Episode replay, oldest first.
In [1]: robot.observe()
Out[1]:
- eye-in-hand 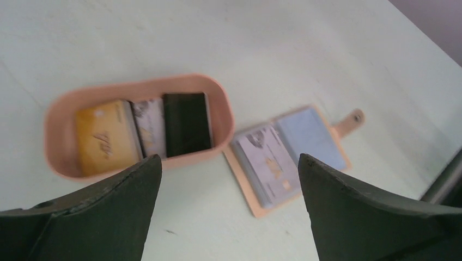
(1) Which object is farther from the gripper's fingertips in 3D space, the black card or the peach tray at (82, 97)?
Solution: peach tray
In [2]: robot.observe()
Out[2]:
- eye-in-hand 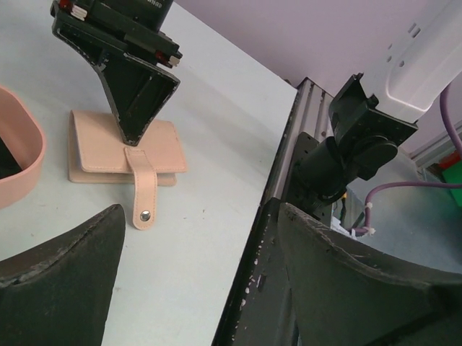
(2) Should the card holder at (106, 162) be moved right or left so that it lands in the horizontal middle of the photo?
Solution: right
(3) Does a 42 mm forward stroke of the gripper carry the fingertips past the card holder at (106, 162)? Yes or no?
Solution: no
